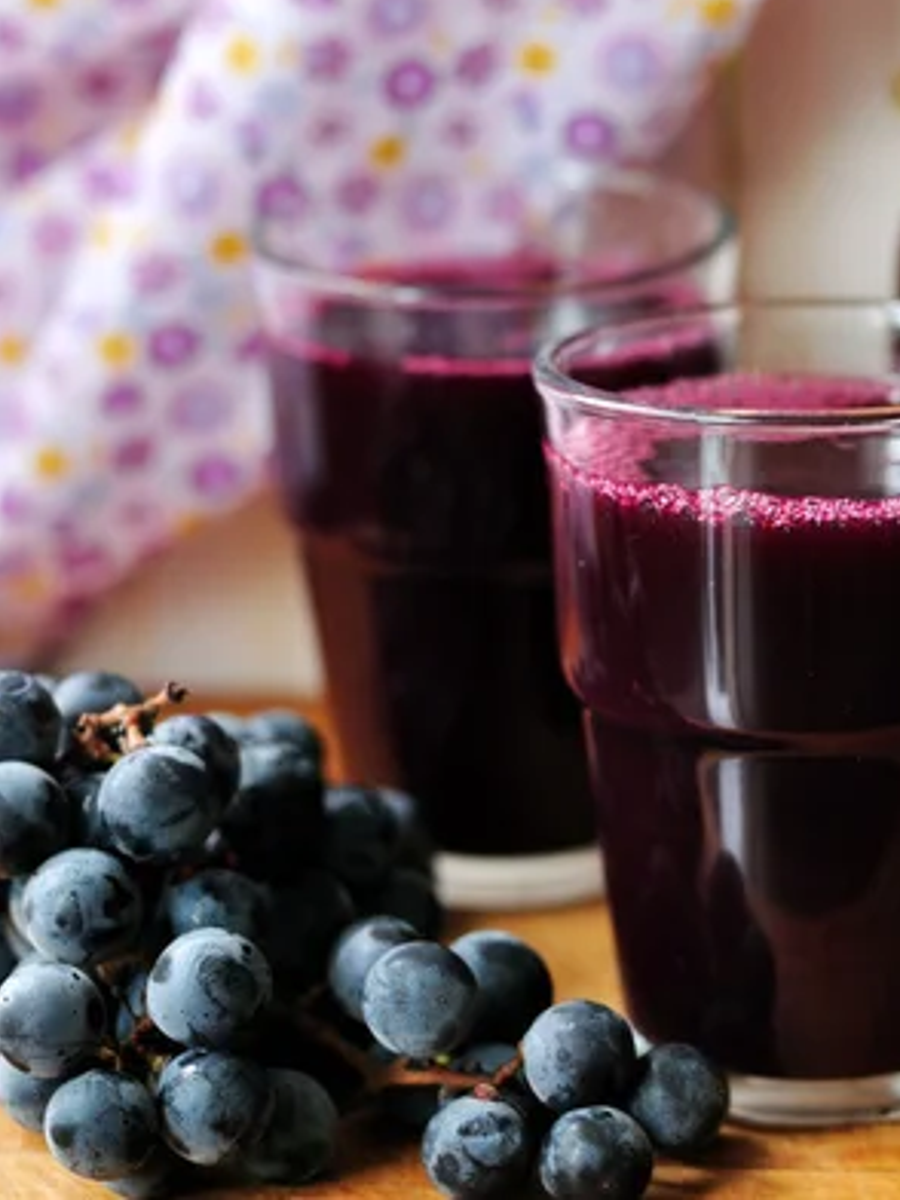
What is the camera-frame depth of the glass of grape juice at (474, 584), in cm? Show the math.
Edge pixels: (478, 196), (566, 903)
Real size across the view ≈ 10.0 cm
Size in pixels = √((566 − 478)² + (903 − 196)²) = 712 px
Focal length ≈ 5160 px
Distance from the camera = focal length × real size ÷ size in pixels = 5160 × 10.0 ÷ 712 = 72.5 cm
